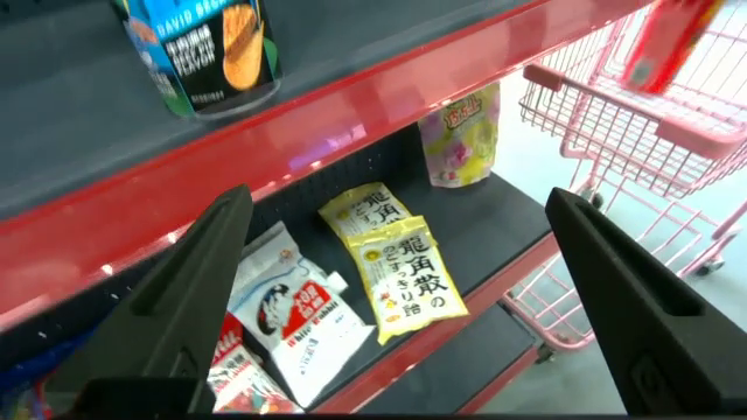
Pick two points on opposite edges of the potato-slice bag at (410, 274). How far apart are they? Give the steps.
True size ≈ 12.6 cm
Edges: (365, 291), (442, 263)
Size in pixels = sqrt((442 - 365)^2 + (291 - 263)^2) = 82 px
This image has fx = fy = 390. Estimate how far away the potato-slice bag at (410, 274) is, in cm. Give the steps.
Distance = focal length * true size / size in pixels = 390 * 12.6 / 82 = 59.9 cm
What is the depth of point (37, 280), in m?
0.172
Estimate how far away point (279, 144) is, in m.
0.210
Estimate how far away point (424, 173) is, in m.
0.766
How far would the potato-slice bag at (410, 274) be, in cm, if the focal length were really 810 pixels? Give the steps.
Distance = focal length * true size / size in pixels = 810 * 12.6 / 82 = 124.5 cm
